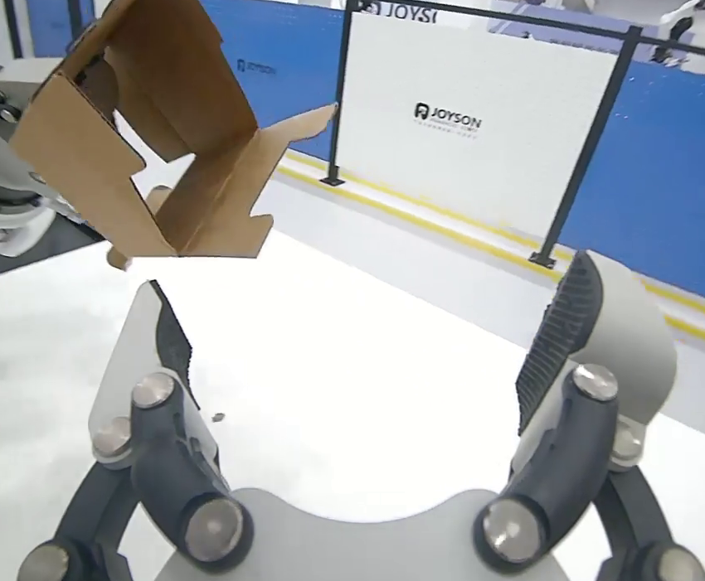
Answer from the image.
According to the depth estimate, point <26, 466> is 38.3 cm from the camera.
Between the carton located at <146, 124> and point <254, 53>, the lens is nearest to the carton located at <146, 124>.
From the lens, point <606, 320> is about 7.8 cm away.
